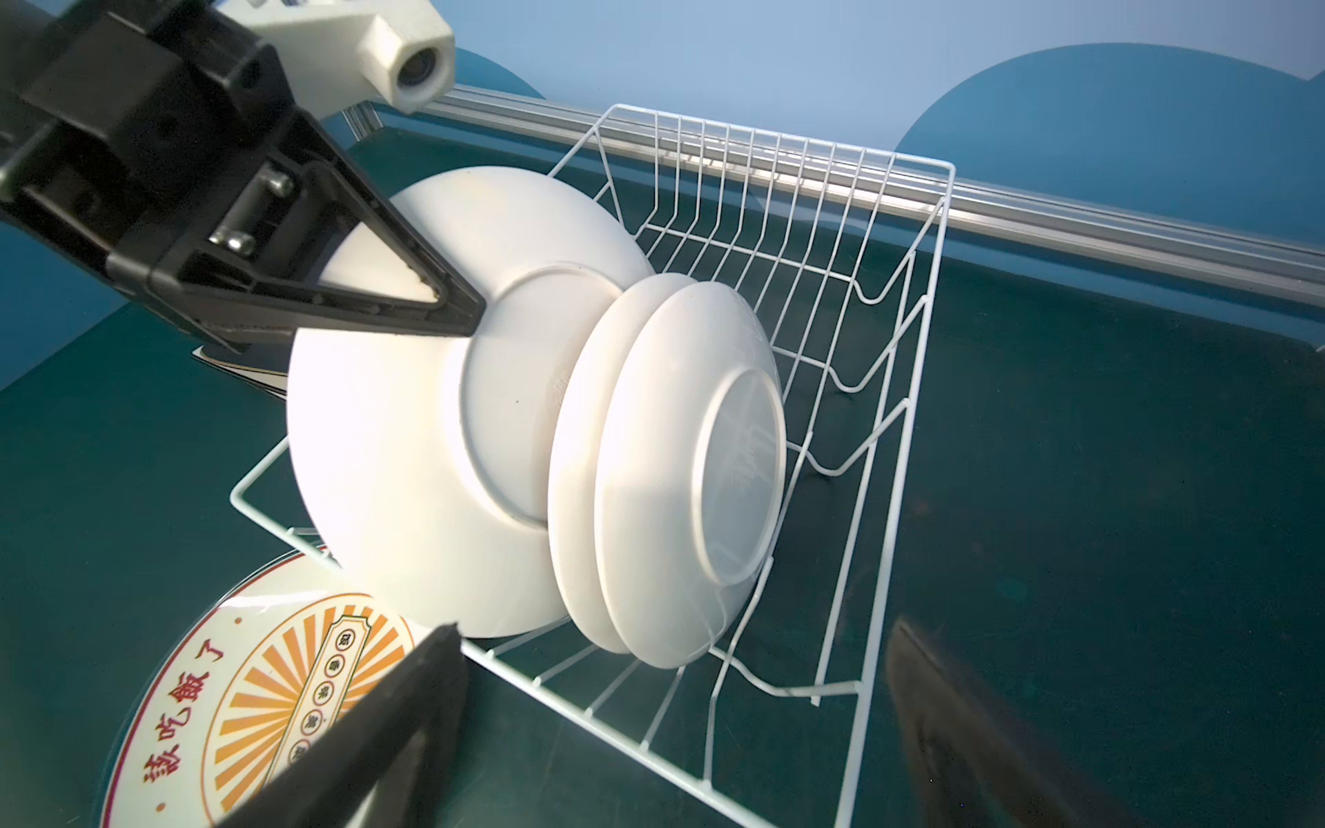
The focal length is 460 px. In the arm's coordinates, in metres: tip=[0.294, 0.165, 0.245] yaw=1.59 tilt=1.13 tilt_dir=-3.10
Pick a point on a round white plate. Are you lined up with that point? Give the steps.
Round white plate: at (692, 450)
Spot straight below the gripper: (683, 723)
Error right in the image ≈ 0.010 m
Error up in the image ≈ 0.089 m
Image right, in the arm's axes = (cos(yaw), sin(yaw)) = (cos(1.59), sin(1.59)) = (-0.019, 1.000)
Image up, in the arm's axes = (-sin(yaw), cos(yaw)) = (-1.000, -0.019)
Move = error right × image right + error up × image up = 0.010 × (-0.019, 1.000) + 0.089 × (-1.000, -0.019) = (-0.089, 0.008) m
New position = tip + move = (0.294, 0.165) + (-0.089, 0.008) = (0.205, 0.173) m
Distance to move = √((-0.089)² + 0.008²) = 0.089 m
Lined up (within 0.02 m)? 0.089 ≥ 0.02, so no
